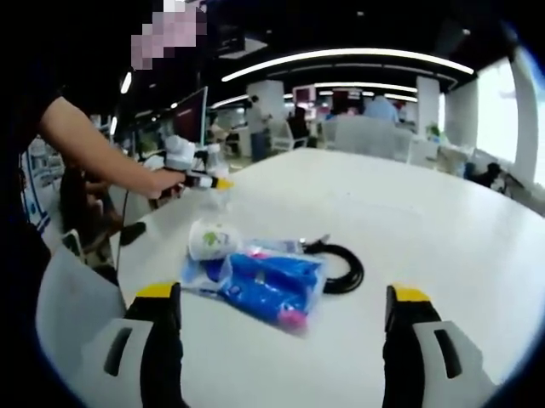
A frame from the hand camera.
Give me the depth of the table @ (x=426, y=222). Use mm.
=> 350
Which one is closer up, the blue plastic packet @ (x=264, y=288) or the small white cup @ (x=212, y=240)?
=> blue plastic packet
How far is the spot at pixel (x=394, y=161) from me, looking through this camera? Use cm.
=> 84
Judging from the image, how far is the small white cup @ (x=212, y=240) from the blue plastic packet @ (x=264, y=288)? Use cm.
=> 11
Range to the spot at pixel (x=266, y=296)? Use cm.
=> 21
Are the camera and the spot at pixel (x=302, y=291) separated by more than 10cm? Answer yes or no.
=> yes
